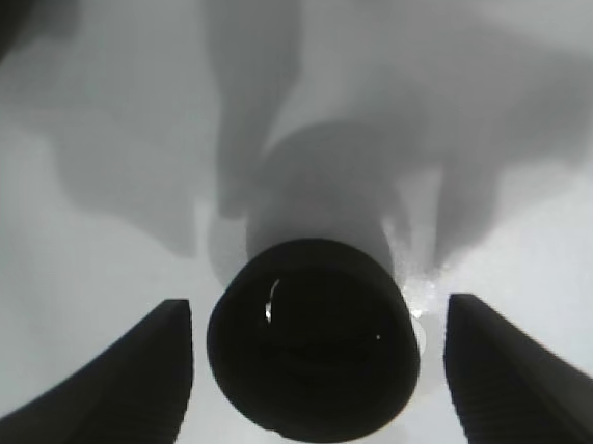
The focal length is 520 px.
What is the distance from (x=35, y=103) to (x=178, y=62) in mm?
44

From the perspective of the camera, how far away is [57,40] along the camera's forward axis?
0.139 m

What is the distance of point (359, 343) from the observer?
153 millimetres

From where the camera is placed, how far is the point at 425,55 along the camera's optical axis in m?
0.127

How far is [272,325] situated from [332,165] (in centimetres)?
5.1

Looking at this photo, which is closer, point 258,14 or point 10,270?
point 258,14

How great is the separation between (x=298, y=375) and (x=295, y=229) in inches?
1.66

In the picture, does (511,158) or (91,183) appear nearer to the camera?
(511,158)

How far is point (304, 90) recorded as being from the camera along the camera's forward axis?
0.135 meters

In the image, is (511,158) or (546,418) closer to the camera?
(546,418)

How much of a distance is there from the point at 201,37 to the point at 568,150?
3.86 inches

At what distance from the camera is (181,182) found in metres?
0.149

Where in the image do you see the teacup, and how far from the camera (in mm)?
(314, 357), 156 mm

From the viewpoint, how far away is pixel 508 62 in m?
0.125

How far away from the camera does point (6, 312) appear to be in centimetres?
17.5

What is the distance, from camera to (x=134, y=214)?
15.5 centimetres

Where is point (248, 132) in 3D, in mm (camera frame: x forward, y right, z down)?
(141, -13, -25)

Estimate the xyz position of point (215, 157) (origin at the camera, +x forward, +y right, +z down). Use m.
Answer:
(0.145, -0.023, -0.018)
